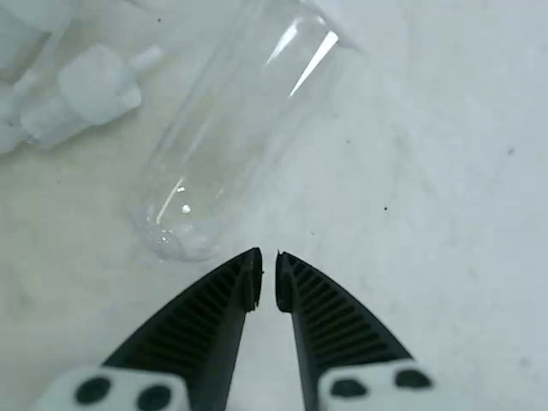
Report the depth value at the spray tops at (90, 85).

Approximately 13.4cm.

When you look at this picture and think about how far things are from the camera, which would you say is nearer, point (347, 44) or point (402, 206)?

Looks like point (347, 44).

What's the as-the-crow-flies distance from the spray tops at (90, 85) to point (283, 304)?

About 10.0cm apart.

Please report the distance between the lens and point (535, 109).

Roughly 14.9cm.

